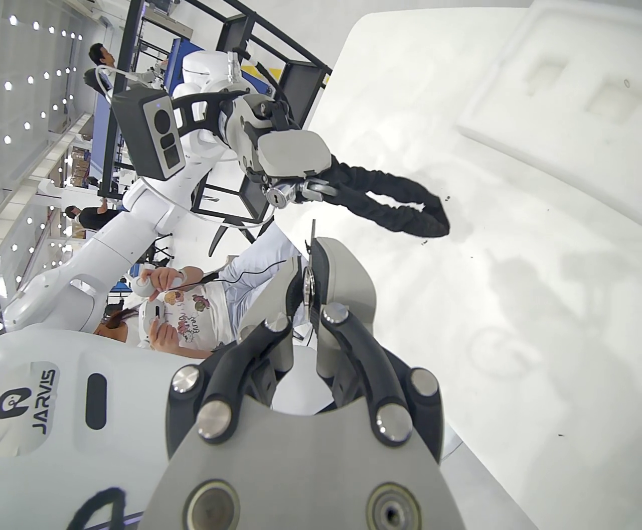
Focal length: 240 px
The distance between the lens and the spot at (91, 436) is 240 millimeters.
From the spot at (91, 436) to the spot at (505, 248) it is 581 millimeters.
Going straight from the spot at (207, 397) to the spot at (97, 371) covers 360 millimeters.
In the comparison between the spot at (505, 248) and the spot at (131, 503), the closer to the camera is the spot at (131, 503).
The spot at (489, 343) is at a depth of 343 millimeters.
